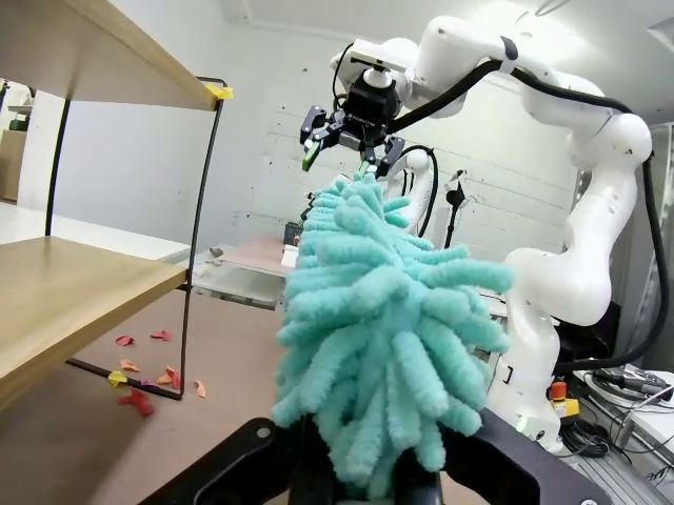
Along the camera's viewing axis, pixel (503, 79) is 3052 mm out.
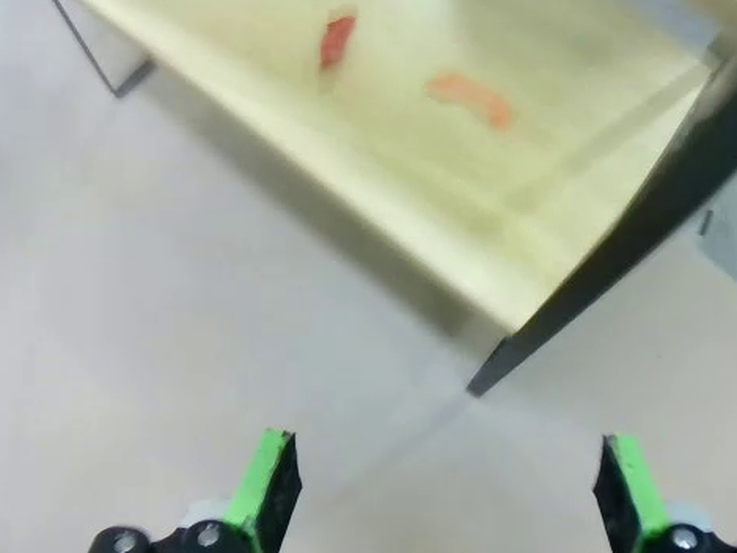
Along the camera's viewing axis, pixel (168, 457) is 392 mm out.
